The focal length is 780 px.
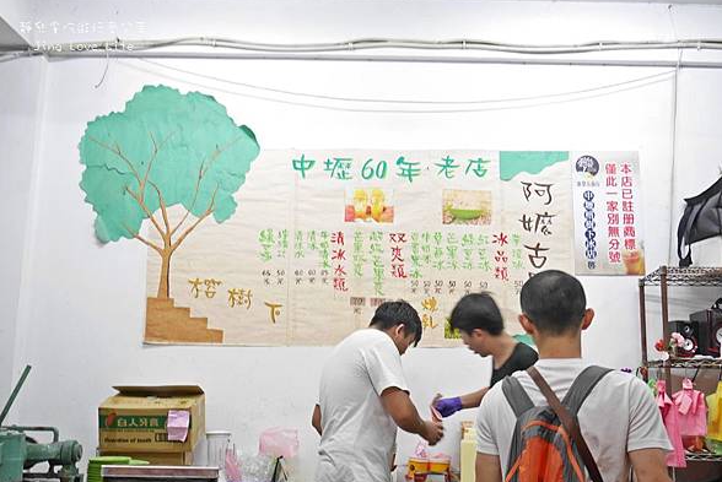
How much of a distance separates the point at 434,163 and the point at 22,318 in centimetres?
233

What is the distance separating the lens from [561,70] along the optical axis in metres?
4.46

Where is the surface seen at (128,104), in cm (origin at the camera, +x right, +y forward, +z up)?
(-129, 432, 75)

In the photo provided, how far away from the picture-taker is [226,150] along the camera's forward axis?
430 centimetres

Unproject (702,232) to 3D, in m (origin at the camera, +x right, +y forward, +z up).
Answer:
(1.73, 3.96, 0.04)

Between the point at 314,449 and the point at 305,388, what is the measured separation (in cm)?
32

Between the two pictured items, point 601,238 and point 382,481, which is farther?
point 601,238

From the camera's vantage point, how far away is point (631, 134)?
439 centimetres

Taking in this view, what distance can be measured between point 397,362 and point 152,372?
4.90 feet

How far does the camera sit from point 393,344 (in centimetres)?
336

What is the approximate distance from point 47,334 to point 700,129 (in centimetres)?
373

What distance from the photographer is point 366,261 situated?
4.20 metres

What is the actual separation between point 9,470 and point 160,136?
6.86 ft

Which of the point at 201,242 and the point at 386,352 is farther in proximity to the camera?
the point at 201,242

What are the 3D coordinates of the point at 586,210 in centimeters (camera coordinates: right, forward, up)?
(123, 428, 17)

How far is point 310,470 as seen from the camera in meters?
3.99

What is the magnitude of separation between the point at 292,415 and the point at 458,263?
1189 mm

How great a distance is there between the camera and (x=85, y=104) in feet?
14.2

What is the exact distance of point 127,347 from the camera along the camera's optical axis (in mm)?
4095

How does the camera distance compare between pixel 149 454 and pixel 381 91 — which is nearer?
pixel 149 454

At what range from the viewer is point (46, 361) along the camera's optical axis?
4.05m
